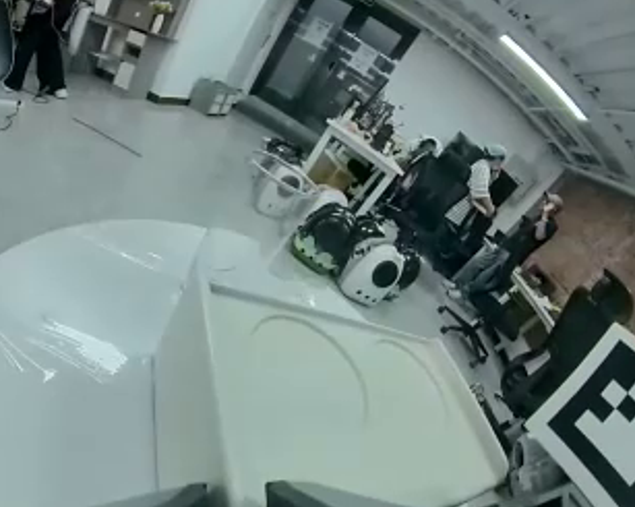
1. Is the surface at (288, 230) nearer the camera than the box at (352, 408), or is it the reverse?
The box at (352, 408)
2. Is the surface at (98, 87) farther from the camera than the surface at (56, 98)? Return a boolean.
True
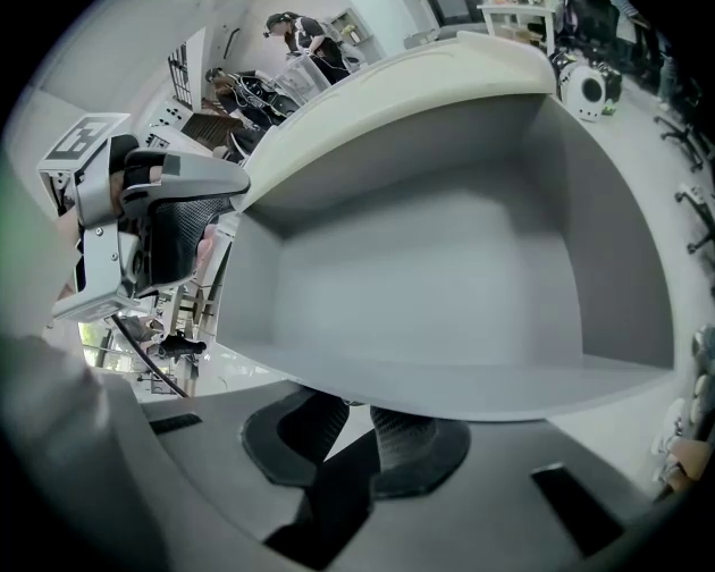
3. Is the surface at (211, 220) nearer the camera than the surface at (289, 167), or is it the reverse?
The surface at (289, 167)
4. Is the surface at (250, 141) farther from the camera than the surface at (220, 185)? Return a boolean.
True
